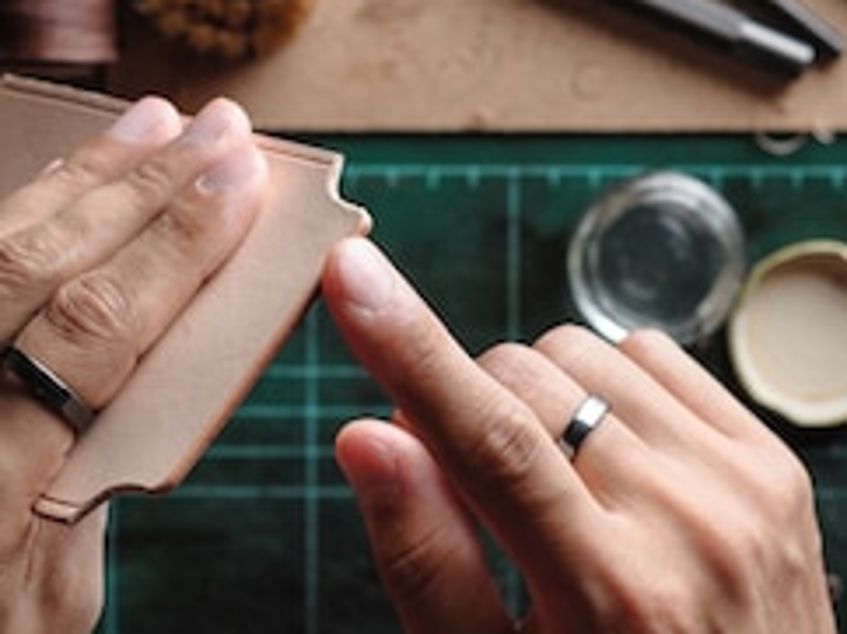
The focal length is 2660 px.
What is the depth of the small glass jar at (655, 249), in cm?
66.2
